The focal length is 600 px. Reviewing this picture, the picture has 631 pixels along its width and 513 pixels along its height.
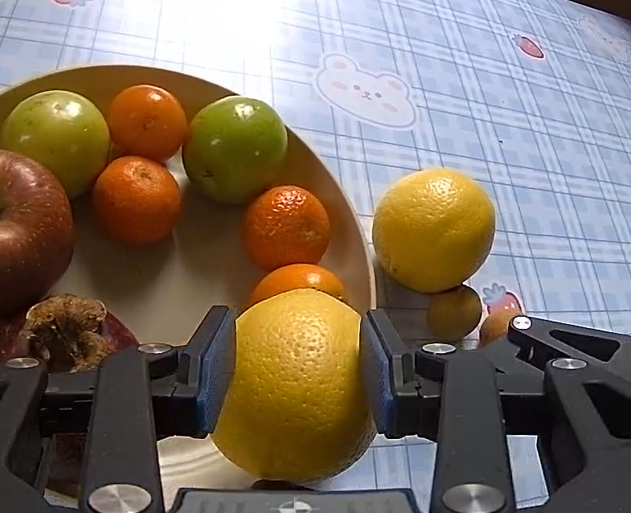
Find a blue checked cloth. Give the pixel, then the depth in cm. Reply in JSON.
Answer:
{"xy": [551, 135], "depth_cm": 39.4}

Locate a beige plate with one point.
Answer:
(350,199)

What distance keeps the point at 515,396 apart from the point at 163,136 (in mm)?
184

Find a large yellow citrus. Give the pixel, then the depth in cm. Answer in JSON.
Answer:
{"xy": [297, 388], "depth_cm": 14.0}

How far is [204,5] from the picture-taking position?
1.092 ft

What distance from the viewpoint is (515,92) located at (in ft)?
1.319

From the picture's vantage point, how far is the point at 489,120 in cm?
37.5

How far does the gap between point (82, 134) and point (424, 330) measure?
173 millimetres

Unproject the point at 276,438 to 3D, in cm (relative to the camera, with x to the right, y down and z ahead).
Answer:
(-0.9, 4.4, 14.0)

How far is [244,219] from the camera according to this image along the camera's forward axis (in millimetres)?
245

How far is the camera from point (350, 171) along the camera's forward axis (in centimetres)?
31.1

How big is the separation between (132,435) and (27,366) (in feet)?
0.098

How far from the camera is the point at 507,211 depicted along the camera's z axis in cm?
34.1

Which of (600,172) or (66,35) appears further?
(600,172)

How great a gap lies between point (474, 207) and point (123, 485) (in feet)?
0.712

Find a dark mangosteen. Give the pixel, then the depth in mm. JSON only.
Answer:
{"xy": [60, 340], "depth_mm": 158}

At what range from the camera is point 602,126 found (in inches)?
16.72

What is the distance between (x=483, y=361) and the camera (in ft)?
0.333

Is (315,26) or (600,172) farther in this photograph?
(600,172)

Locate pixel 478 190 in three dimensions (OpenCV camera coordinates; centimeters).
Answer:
(7.4, -2.9, 26.5)

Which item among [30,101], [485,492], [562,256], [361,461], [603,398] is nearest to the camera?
[485,492]
